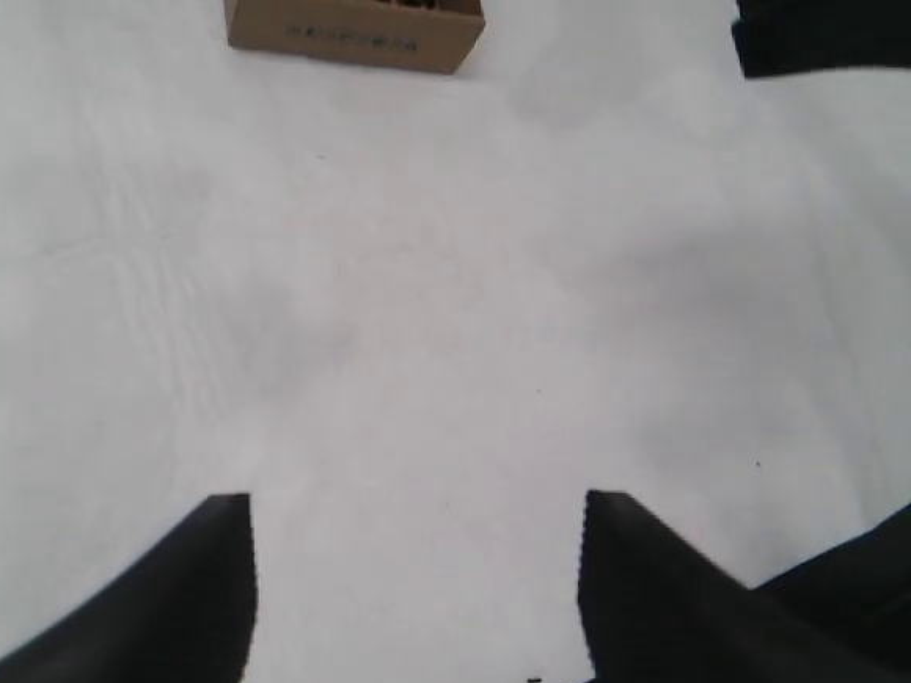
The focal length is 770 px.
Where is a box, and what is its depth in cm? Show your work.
Pixel: (357, 29)
Edge pixels: (228, 36), (478, 36)
Span in pixels = 478 - 228 = 250 px
Actual span ~ 14.7 cm
Depth = focal length * actual span / span in pixels = 770 * 14.7 / 250 = 45.3 cm
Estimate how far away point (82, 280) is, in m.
0.392
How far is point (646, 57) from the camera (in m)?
0.574
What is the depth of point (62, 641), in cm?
7.6
